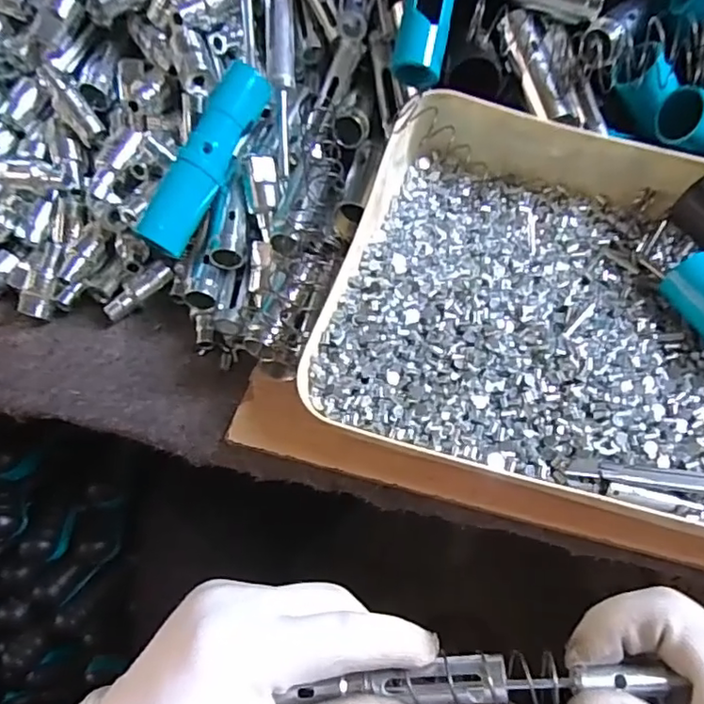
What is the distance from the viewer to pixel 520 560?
2.810 feet

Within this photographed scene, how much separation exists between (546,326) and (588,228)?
0.304ft

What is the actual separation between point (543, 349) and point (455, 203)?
0.125 m

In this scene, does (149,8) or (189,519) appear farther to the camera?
(189,519)

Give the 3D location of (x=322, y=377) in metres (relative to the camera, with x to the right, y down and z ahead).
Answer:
(-0.016, 0.016, 0.331)

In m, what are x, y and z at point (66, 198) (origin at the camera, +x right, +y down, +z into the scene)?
(-0.192, -0.100, 0.432)

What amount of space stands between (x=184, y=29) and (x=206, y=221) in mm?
120

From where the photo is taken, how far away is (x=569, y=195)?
1.301ft

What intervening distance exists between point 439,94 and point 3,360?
333 millimetres

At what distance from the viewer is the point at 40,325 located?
1.405 ft

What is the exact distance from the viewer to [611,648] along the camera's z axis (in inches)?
8.15

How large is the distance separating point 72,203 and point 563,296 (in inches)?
13.06

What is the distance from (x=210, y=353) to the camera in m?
0.405

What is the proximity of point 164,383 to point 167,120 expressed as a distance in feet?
0.582

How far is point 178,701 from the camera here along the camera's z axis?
0.624 feet

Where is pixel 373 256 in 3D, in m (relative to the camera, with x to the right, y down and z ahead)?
(0.014, -0.054, 0.362)

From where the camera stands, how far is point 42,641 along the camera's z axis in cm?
60.3

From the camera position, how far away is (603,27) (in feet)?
1.170

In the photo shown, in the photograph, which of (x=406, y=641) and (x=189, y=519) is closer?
(x=406, y=641)

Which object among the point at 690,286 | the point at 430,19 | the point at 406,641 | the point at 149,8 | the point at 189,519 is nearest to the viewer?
the point at 406,641

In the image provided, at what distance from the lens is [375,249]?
0.366 m

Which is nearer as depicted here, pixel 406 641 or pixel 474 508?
pixel 406 641

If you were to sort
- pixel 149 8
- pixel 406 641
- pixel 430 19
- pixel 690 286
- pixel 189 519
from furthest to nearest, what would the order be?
1. pixel 189 519
2. pixel 149 8
3. pixel 430 19
4. pixel 690 286
5. pixel 406 641
